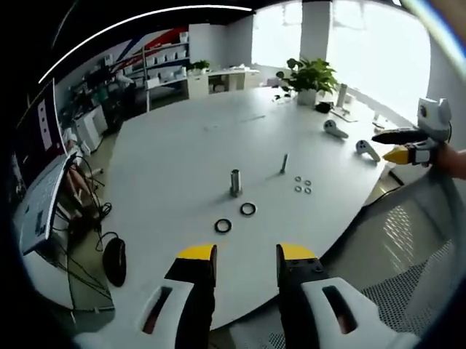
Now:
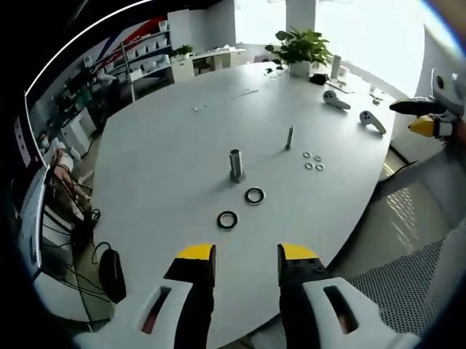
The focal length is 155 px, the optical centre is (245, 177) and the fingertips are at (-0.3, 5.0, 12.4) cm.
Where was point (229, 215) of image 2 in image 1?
[224, 222]
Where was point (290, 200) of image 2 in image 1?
[278, 215]
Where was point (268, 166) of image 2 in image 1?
[263, 186]
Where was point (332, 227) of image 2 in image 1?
[313, 242]
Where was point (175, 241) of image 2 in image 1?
[175, 242]
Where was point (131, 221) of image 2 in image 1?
[139, 219]
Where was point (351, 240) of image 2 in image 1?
[327, 257]
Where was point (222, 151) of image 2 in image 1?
[223, 169]
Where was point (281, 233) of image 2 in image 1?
[270, 240]
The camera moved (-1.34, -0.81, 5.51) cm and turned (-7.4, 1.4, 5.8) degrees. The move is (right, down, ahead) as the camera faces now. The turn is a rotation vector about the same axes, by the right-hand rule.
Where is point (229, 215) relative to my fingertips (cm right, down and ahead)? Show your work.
Match in image 1: (224, 222)
Lens distortion: too large to triangulate
Depth by eye ≈ 24.8 cm
Right of the camera ≈ -2.7 cm
Down from the camera ≈ 6.2 cm
Offset = (right, down, depth) − fingertips = (-2.7, 6.2, 24.8) − (-0.3, 5.0, 12.4) = (-2.4, 1.2, 12.4) cm
Is that point where the fingertips would close? no
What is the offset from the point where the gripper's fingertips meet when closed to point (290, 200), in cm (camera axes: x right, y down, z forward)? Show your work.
Match in image 1: (278, 215)
Lens distortion: small
With the camera's turn undone = (278, 215) rotated by (7.4, -1.4, -5.8) degrees = (276, 191)
Parallax in x = 276 − 290 = -14 px
Pixels from centre = 276 − 245 = 31 px
Depth = (focal length × move right − pixels from centre × move ahead) / parallax = (155 × (-1.34) − 31 × 5.51) / (-14) = (-207.7 − 170.81) / (-14) = -378.51 / (-14) = 27.0 cm
Right of the camera ≈ 8.2 cm
Down from the camera ≈ 4.1 cm
Offset = (right, down, depth) − fingertips = (8.2, 4.1, 27.0) − (-0.3, 5.0, 12.4) = (8.5, -0.9, 14.6) cm
Is that point where the fingertips would close? no
